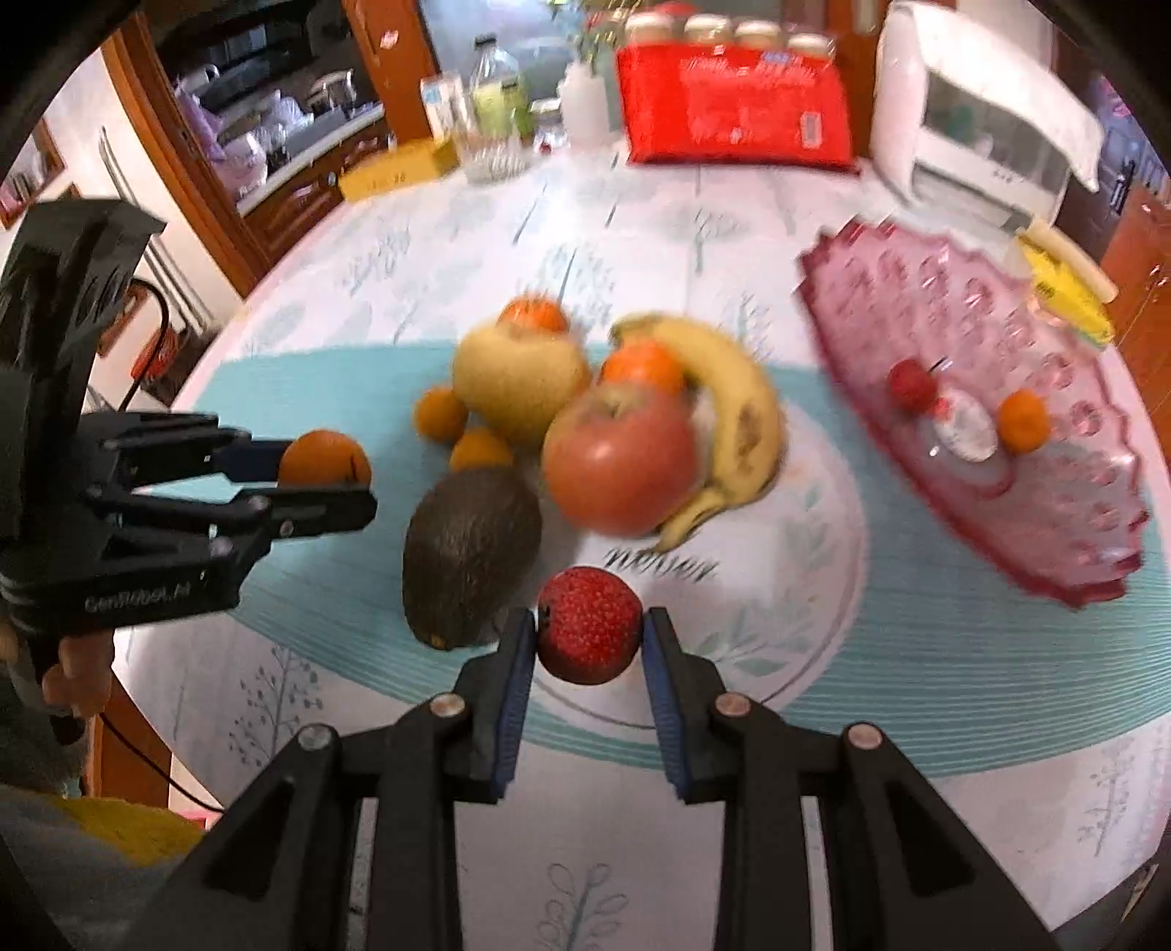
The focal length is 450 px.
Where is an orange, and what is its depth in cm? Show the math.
Location: (644, 369)
Edge pixels: (606, 358), (686, 372)
Apparent size = sqrt((686 - 606)**2 + (372 - 358)**2) = 81 px
Actual size ~ 4.1 cm
Distance from the camera = focal length * actual size / apparent size = 450 * 4.1 / 81 = 22.8 cm
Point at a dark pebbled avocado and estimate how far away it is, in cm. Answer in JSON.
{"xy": [468, 545], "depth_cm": 16.3}
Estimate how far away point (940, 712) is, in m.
0.148
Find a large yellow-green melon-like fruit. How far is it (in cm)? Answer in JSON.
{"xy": [519, 380], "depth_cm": 19.3}
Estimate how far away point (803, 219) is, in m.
0.329
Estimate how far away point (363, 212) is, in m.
0.474
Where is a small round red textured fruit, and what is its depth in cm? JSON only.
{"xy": [588, 635], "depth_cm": 11.1}
